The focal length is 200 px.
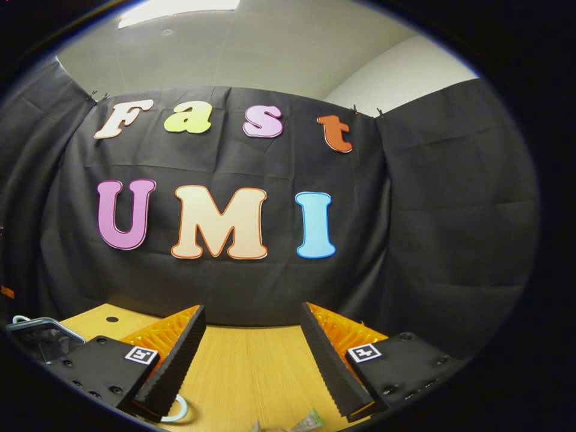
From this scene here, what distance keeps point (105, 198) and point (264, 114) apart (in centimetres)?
87.5

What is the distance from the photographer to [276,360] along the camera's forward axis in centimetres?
45.5

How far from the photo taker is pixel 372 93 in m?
1.316

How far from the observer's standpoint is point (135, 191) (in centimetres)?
56.3

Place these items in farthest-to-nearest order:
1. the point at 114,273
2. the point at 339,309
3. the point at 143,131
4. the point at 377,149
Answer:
1. the point at 377,149
2. the point at 339,309
3. the point at 143,131
4. the point at 114,273

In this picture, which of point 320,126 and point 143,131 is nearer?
point 143,131

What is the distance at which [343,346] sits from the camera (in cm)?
8.7

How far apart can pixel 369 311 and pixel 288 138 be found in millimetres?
1120

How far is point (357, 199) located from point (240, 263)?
0.654 meters

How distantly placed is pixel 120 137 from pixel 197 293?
896 mm

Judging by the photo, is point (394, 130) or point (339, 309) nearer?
point (339, 309)

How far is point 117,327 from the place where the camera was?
1.203ft

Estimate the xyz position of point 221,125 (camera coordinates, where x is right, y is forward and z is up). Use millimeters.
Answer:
(-292, 763, 488)

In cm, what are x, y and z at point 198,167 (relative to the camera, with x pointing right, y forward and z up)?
(-35.5, 69.1, 22.7)

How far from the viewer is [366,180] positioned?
97.1cm

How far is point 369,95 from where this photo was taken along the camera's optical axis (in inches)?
53.35

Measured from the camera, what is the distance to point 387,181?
1036mm

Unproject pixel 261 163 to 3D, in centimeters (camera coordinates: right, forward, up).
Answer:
(-10.6, 79.3, 25.7)

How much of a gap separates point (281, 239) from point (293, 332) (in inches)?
18.00

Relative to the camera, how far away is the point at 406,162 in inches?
36.30

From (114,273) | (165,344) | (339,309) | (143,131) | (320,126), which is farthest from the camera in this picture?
(320,126)

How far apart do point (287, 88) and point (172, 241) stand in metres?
2.391

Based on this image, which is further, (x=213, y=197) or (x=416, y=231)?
(x=416, y=231)
